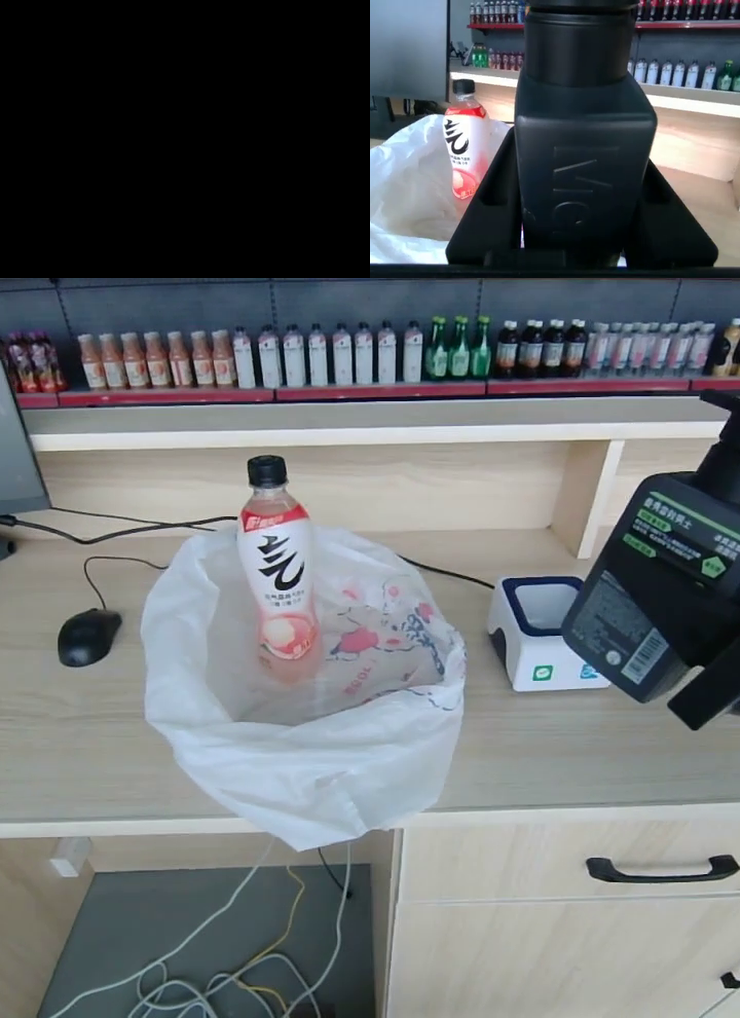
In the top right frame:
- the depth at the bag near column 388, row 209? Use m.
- 0.32 metres
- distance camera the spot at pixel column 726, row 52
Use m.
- 1.64 metres
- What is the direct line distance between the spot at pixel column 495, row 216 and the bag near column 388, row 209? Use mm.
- 328 millimetres
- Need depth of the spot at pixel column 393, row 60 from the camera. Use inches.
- 28 inches
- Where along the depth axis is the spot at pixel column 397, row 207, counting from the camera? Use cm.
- 33 centimetres
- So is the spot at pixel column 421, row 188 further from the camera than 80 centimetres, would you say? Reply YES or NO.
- NO
